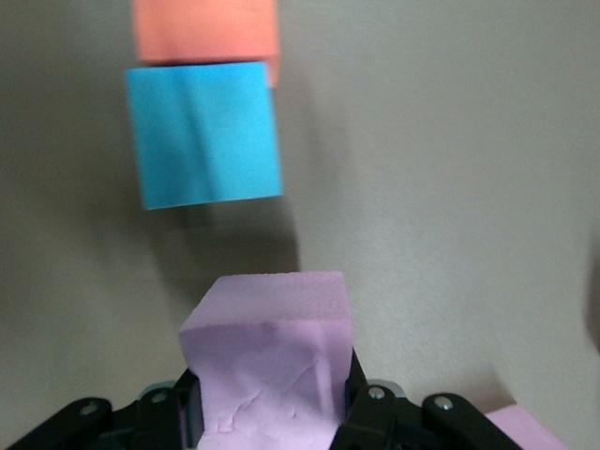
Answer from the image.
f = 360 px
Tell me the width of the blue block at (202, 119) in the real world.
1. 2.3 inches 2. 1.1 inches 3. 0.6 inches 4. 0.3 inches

1.

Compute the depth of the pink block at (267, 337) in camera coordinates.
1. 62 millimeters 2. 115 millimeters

2.

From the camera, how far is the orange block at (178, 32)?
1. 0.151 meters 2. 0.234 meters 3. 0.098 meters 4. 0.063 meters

1.

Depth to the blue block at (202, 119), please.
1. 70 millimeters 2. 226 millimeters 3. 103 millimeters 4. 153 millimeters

4.

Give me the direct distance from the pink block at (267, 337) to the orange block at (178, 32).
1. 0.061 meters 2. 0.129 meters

2.

